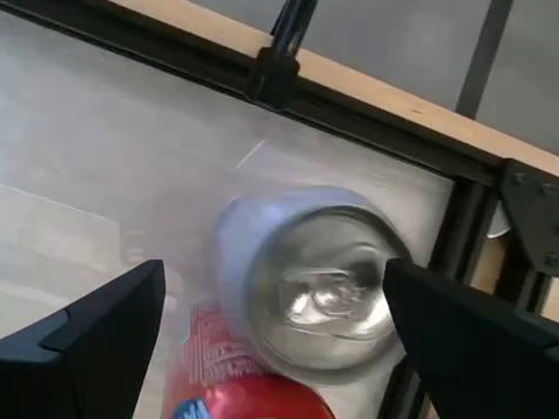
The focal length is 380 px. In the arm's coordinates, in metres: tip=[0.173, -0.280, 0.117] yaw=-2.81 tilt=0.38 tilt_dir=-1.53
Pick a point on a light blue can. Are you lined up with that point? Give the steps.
Light blue can: at (312, 274)
Going straight down, the gripper lands at: (272, 271)
Offset right in the image ≈ 0.013 m
Offset up in the image ≈ 0.000 m
Image right, in the arm's axes = (cos(yaw), sin(yaw)) = (cos(-2.81), sin(-2.81)) = (-0.946, -0.326)
Image up, in the arm's axes = (-sin(yaw), cos(yaw)) = (0.326, -0.946)
Move = offset right × image right + offset up × image up = 0.013 × (-0.946, -0.326) + 0.000 × (0.326, -0.946) = (-0.012, -0.004) m
Target = tip + move = (0.173, -0.280) + (-0.012, -0.004) = (0.161, -0.284) m
Length of the move = √((-0.012)² + (-0.004)²) = 0.013 m
Lined up (within 0.02 m)? 0.013 < 0.02, so yes
